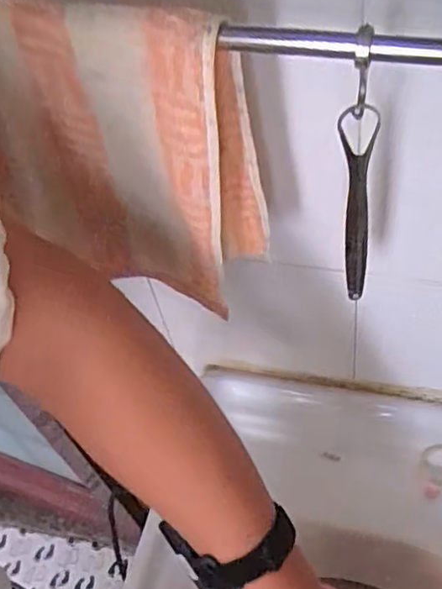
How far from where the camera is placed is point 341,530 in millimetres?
583

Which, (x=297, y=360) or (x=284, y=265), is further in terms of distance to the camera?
(x=297, y=360)

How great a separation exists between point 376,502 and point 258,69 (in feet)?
1.359

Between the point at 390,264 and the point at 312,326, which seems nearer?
the point at 390,264

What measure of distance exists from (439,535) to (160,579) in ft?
0.895

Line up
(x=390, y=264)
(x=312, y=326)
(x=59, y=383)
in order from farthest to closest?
1. (x=312, y=326)
2. (x=390, y=264)
3. (x=59, y=383)

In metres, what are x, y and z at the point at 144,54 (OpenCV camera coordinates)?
(-0.034, -0.113, 0.337)

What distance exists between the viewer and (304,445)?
0.623 metres

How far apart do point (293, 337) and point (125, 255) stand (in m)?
0.211

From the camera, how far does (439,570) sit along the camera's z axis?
0.525m

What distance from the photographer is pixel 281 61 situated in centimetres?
36.3

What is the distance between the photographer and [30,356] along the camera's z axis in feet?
1.114

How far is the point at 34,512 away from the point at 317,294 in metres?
1.084

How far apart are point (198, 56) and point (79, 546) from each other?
122.3cm

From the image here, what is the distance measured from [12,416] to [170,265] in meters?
0.673

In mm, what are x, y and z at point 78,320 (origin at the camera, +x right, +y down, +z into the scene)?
(-73, 17, 335)

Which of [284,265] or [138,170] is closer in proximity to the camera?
[138,170]

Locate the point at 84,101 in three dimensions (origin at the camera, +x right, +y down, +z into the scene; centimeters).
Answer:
(-7.2, -10.1, 37.8)

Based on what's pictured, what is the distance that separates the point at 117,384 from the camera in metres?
0.345

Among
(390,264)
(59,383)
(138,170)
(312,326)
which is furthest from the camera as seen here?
(312,326)

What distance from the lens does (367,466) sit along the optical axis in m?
0.594

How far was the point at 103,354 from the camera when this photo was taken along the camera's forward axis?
340mm

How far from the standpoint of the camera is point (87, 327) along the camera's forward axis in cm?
33.6
